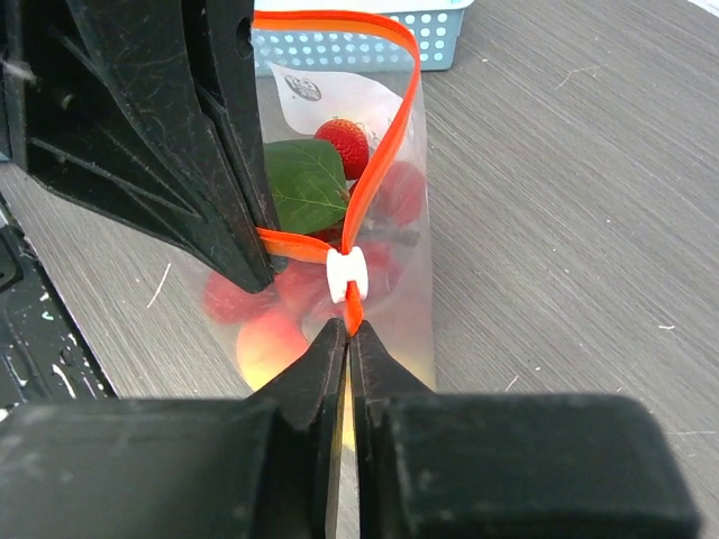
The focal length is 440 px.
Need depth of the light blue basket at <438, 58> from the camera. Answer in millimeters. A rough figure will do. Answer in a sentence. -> The light blue basket at <438, 58> appears at a camera distance of 451mm.
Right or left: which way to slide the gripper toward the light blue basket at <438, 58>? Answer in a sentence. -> In this image, the light blue basket at <438, 58> sits on the gripper's right.
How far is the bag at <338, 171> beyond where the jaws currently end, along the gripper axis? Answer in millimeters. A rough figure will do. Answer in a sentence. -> The approach-axis offset between the TCP and the bag is 93mm.
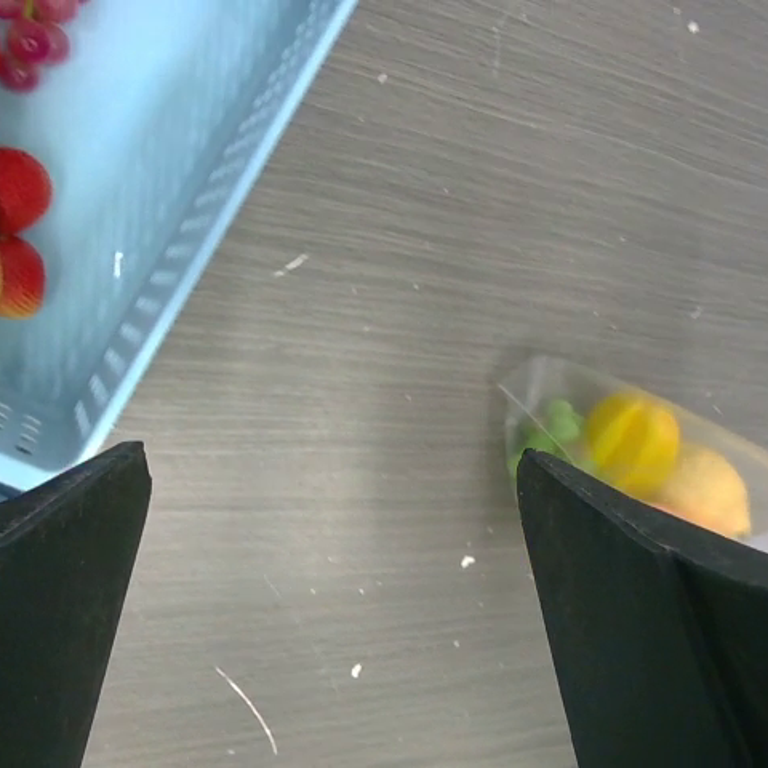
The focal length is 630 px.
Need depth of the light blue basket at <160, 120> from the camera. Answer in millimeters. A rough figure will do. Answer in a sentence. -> The light blue basket appears at a camera distance of 319mm.
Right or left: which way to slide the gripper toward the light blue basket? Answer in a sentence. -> In this image, the light blue basket sits on the gripper's left.
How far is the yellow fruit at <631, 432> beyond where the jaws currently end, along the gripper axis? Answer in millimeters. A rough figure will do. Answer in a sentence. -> The approach-axis offset between the TCP and the yellow fruit at <631, 432> is 158mm.
